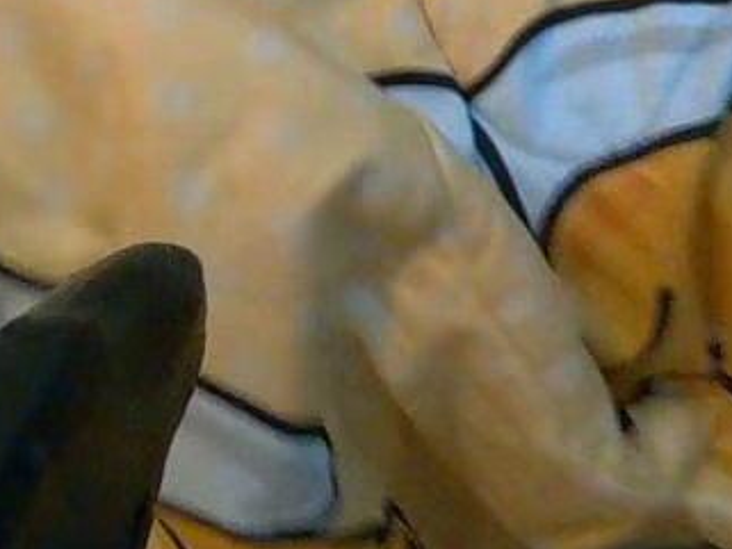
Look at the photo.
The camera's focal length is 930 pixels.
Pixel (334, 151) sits 24.1 cm from the camera.
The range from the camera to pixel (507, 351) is 26.6 cm.
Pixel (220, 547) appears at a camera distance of 28.7 cm.
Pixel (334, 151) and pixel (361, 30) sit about 7.4 cm from each other.
